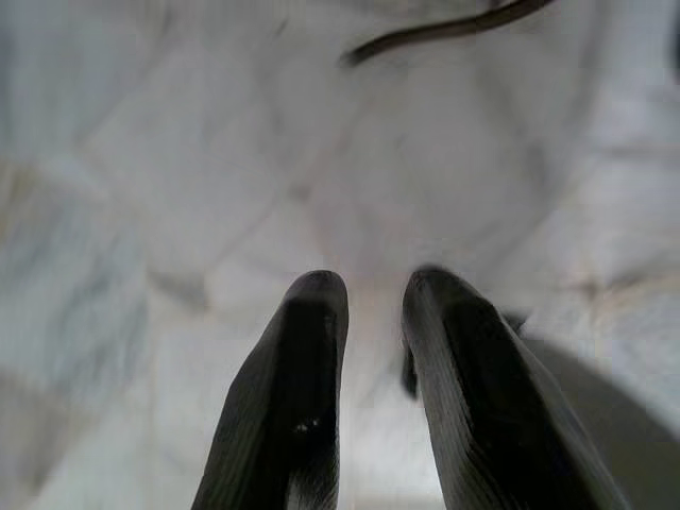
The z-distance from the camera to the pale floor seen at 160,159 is 0.79 metres.
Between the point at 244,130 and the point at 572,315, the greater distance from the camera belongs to the point at 244,130.
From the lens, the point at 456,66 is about 0.78 metres away.
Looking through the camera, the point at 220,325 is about 0.68 metres away.
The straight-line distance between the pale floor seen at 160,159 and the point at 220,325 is 0.34 metres.
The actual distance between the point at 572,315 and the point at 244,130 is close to 0.62 metres.
